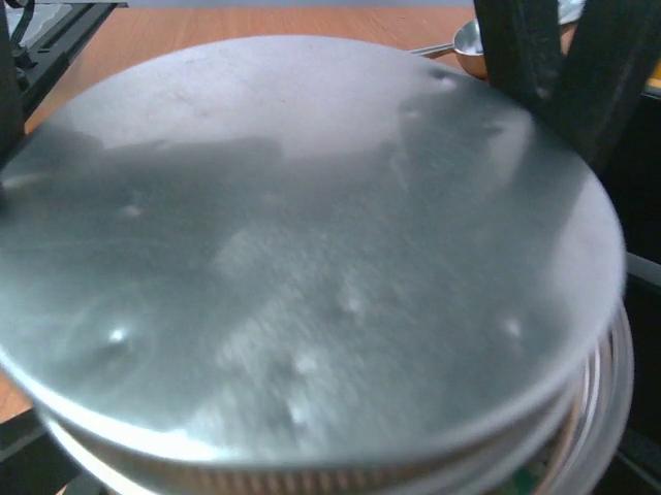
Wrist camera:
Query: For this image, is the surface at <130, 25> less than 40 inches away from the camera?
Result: yes
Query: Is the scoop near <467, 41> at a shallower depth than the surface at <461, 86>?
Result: no
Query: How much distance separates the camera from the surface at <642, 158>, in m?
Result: 0.169 metres
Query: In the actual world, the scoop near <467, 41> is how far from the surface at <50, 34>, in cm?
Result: 42.6 centimetres
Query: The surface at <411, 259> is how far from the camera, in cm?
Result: 4.8 centimetres
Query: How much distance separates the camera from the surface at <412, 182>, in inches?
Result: 2.2 inches
